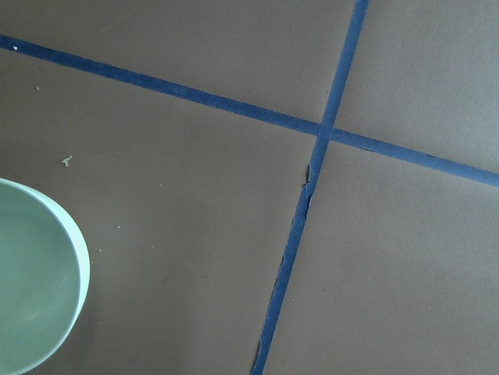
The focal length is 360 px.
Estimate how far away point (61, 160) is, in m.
0.284
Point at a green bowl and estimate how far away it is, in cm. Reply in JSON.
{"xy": [44, 254], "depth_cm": 28.0}
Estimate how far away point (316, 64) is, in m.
0.284
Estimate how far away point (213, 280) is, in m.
0.292
